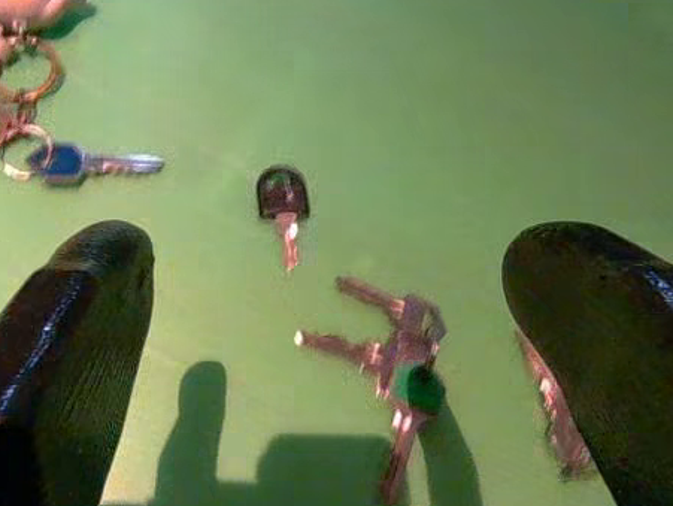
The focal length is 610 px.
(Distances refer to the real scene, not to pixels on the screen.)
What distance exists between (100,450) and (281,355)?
134 mm

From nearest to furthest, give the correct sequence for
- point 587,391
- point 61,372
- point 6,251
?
1. point 61,372
2. point 587,391
3. point 6,251

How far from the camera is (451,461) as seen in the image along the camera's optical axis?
0.704ft

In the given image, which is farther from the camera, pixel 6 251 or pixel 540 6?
pixel 540 6

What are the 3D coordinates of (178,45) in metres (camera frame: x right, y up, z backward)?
(-0.070, 0.091, -0.255)

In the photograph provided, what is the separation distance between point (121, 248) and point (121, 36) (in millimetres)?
193

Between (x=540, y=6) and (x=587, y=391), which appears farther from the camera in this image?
(x=540, y=6)

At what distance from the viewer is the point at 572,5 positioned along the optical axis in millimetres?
371

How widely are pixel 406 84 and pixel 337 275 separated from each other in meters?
0.114

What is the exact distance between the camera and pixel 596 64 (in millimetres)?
350

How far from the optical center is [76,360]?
0.068 metres

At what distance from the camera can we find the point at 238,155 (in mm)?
241

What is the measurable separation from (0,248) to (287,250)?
0.327 feet

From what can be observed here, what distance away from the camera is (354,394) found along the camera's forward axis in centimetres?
21.4

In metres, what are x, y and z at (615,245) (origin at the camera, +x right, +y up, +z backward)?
(0.038, 0.001, -0.086)

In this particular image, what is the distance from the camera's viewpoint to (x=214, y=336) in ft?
0.676

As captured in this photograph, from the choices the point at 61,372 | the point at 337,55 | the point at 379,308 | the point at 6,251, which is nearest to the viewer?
the point at 61,372

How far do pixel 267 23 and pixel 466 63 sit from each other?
107 mm

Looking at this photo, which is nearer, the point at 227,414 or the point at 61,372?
the point at 61,372

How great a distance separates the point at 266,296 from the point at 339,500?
7.2cm

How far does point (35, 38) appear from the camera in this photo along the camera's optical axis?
22.9cm

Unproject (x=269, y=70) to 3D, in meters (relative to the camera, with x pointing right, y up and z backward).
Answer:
(-0.030, 0.082, -0.267)

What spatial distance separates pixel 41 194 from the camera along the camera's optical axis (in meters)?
0.206
